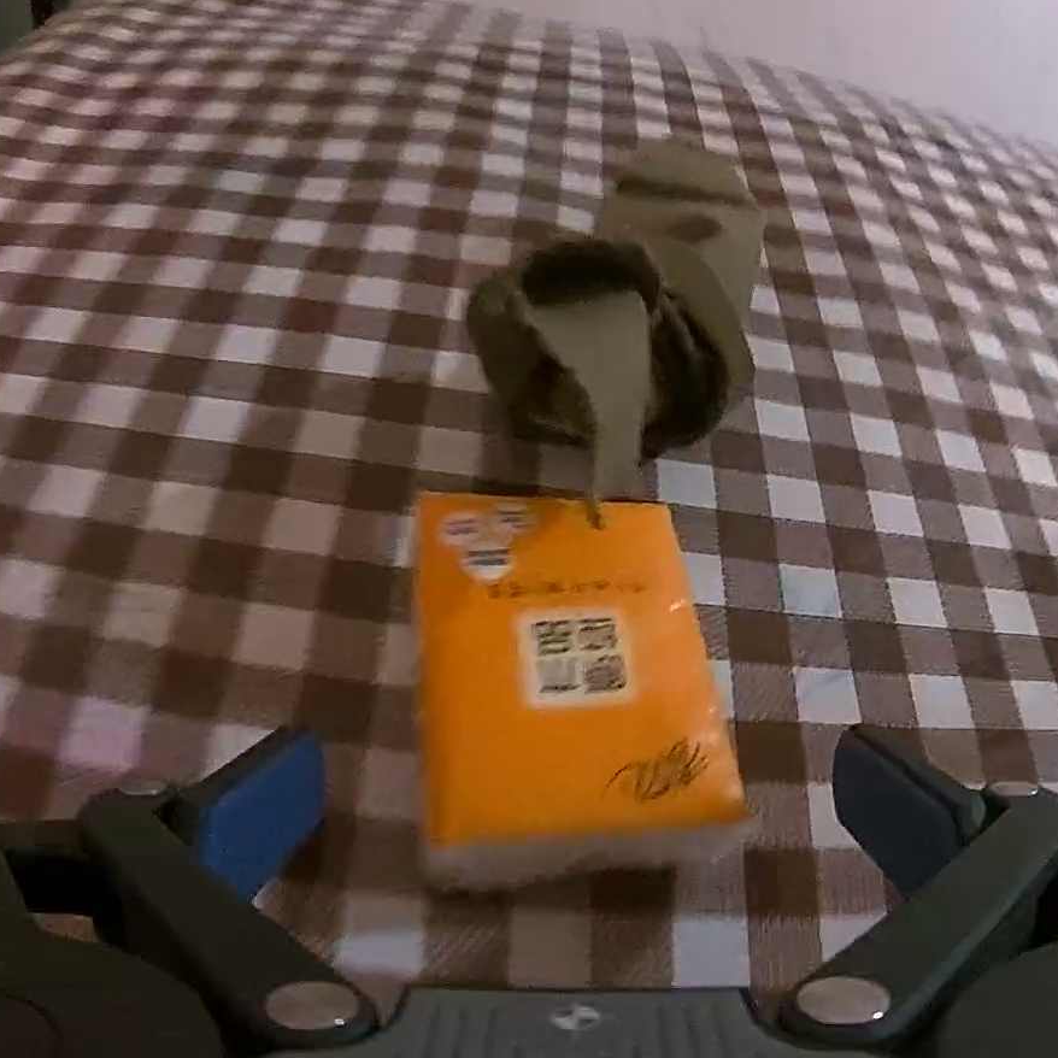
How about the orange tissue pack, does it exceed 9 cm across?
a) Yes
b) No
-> b)
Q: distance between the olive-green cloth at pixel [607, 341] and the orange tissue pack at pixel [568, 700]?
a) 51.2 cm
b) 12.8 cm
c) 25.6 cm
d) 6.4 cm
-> d)
